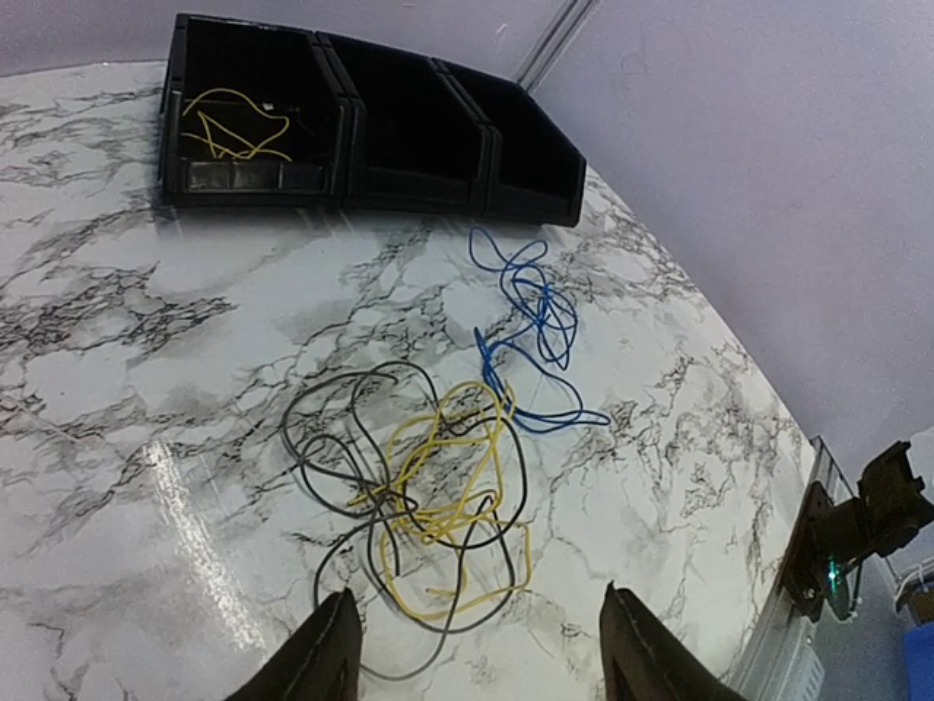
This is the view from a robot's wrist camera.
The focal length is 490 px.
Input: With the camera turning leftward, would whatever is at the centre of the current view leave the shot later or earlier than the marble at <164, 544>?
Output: earlier
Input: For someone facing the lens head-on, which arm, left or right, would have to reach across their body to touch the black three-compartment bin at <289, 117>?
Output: left
